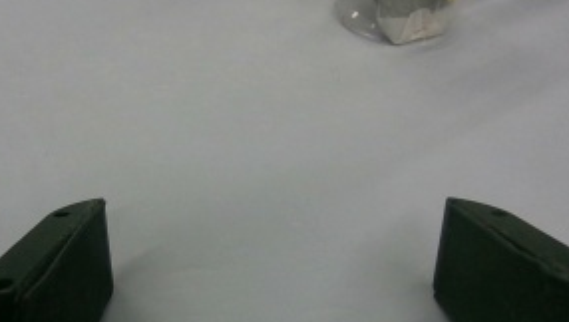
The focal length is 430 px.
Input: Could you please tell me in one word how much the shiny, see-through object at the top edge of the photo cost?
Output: Unknown
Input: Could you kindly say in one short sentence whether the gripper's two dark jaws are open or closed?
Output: The gripper's jaws are open.
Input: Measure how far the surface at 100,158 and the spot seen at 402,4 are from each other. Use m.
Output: Looks like 0.123 metres.
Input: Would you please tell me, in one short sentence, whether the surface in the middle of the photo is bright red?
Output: No, the surface is a pale whitish grey.
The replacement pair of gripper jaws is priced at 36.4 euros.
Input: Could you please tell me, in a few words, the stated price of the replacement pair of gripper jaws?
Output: 36.4 euros
